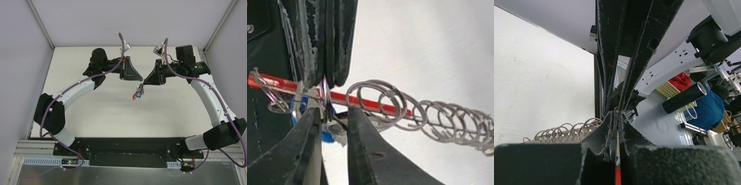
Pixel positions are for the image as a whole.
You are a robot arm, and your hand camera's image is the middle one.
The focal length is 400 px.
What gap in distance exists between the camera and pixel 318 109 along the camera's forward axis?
0.141m

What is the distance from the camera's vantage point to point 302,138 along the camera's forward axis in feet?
0.356

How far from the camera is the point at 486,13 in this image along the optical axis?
0.447 metres

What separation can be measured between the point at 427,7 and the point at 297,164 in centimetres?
41.4

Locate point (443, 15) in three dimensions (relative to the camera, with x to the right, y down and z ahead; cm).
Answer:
(8.4, -9.0, 46.7)

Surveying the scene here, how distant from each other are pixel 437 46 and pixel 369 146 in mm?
372

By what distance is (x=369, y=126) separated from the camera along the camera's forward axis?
0.123 m

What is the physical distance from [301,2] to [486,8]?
0.364 metres

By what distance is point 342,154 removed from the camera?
48.1 cm

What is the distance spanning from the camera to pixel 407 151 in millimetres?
448

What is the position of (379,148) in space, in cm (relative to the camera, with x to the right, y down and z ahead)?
(0.2, 1.4, 10.3)

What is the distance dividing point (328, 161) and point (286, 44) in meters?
0.181

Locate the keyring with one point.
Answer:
(444, 119)

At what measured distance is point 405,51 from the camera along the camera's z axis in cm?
47.7

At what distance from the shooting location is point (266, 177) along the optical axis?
0.082 m
